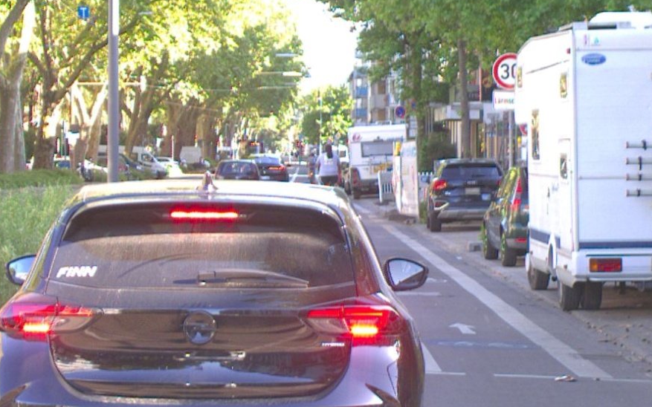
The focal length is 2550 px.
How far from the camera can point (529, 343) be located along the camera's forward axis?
22.9 metres

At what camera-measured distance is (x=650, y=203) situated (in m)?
24.1

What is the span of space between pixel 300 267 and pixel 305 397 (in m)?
0.48

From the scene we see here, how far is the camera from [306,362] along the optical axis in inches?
349

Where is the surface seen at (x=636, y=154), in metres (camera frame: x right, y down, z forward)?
(2.95, -0.47, 24.20)

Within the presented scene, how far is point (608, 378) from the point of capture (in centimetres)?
1955

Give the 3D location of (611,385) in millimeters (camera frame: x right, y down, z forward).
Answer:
(2105, 1339, 18818)

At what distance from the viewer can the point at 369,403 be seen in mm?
8944

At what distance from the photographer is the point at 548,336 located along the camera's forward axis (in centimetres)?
2407

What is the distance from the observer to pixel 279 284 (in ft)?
29.7

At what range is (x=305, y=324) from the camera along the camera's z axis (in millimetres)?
8993

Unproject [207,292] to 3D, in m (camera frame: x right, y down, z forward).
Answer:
(-0.42, 0.31, 9.00)

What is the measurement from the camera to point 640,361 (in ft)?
68.9

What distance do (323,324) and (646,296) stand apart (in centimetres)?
1763

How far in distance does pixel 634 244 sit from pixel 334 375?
15.6m
